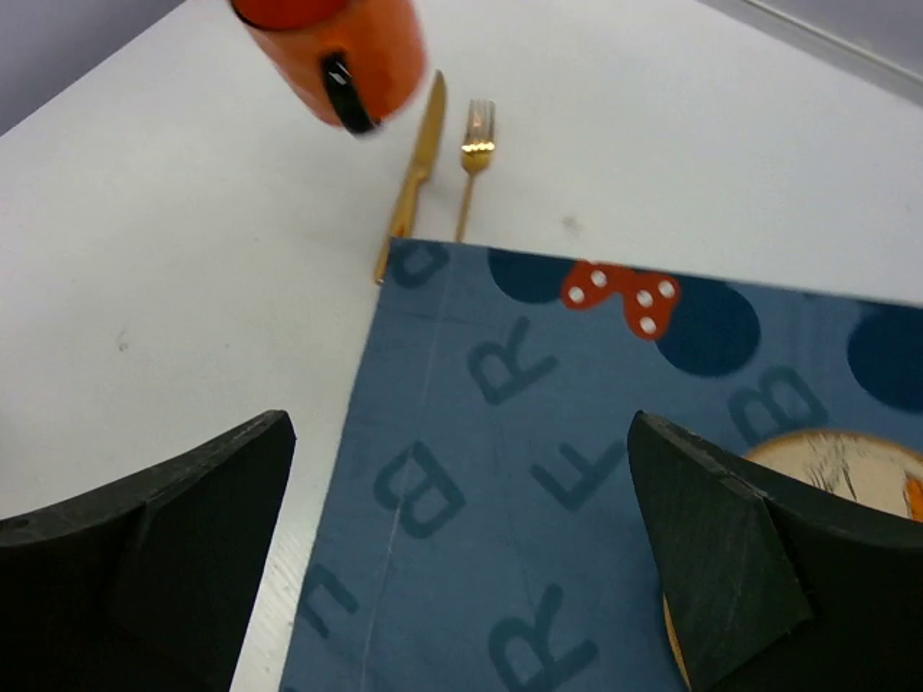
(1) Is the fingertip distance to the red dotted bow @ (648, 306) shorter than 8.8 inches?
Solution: no
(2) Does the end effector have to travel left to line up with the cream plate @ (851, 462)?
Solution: no
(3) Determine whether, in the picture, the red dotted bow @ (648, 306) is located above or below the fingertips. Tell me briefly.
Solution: The red dotted bow @ (648, 306) appears above the fingertips in the picture.
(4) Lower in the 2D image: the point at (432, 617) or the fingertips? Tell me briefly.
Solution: In the 2D image, the point at (432, 617) appears lower than the fingertips.
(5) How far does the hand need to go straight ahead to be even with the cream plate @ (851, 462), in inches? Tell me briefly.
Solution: The cream plate @ (851, 462): 3.3 inches.
